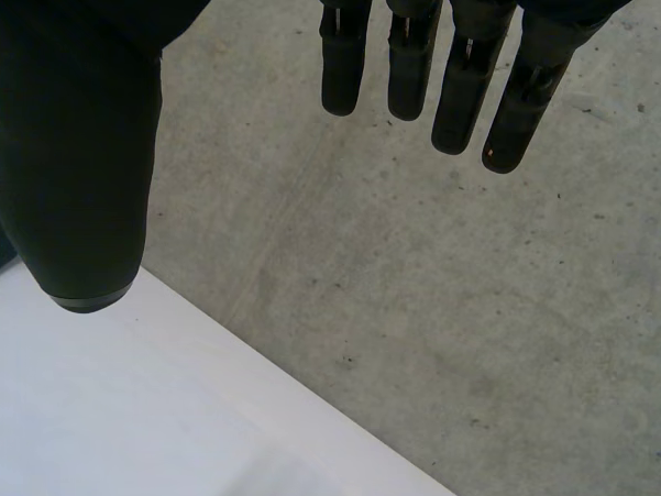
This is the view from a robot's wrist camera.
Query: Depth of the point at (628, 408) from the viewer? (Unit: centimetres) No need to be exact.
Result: Around 58 cm
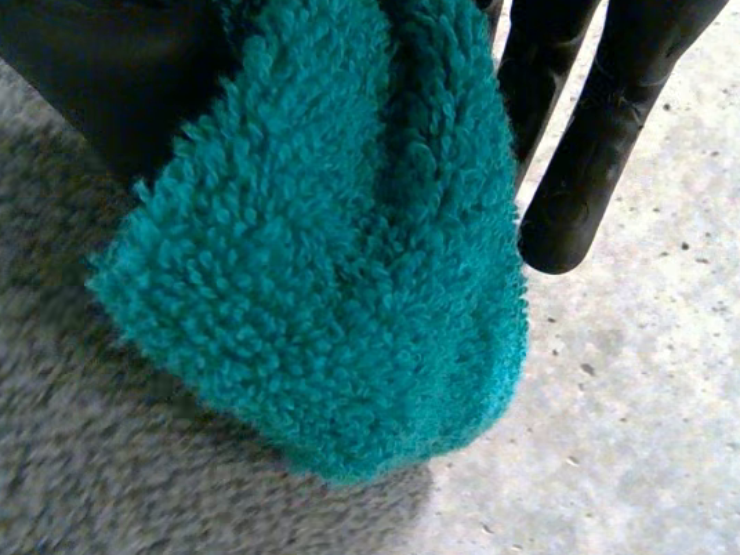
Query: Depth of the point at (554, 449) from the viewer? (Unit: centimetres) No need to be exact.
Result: Around 48 cm
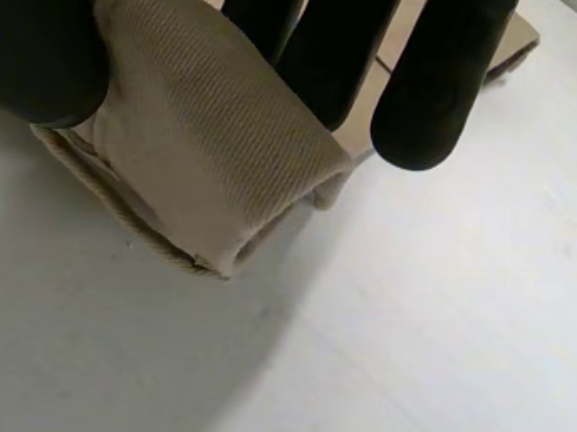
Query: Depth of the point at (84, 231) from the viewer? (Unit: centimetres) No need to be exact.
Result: Around 18 cm
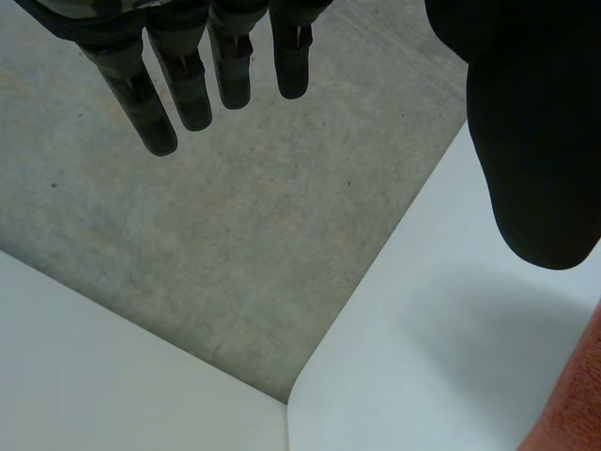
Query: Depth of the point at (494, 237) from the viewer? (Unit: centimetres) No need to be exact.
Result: Around 34 cm
